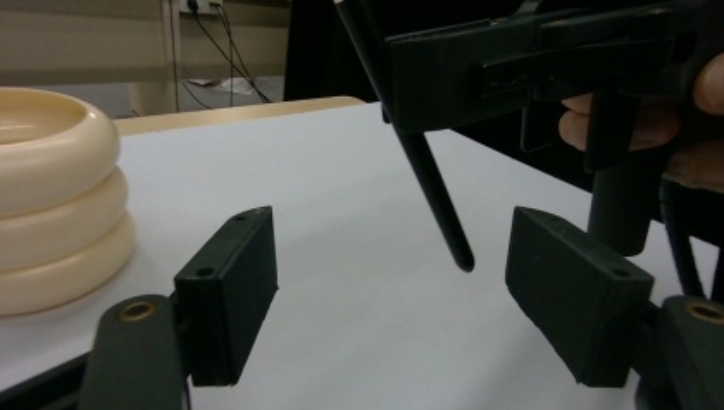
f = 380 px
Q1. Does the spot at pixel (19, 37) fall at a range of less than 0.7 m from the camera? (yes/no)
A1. No.

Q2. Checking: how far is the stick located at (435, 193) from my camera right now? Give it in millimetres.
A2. The camera is 118 mm from the stick located at (435, 193).

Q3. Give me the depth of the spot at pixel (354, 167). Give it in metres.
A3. It's roughly 0.438 m from the lens.

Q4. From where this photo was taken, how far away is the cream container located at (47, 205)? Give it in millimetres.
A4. It's 181 mm away.

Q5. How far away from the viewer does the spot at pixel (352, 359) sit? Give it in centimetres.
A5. About 22.3 cm from the camera.

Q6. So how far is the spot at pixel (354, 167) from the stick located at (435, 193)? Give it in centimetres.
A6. Around 32.4 cm.

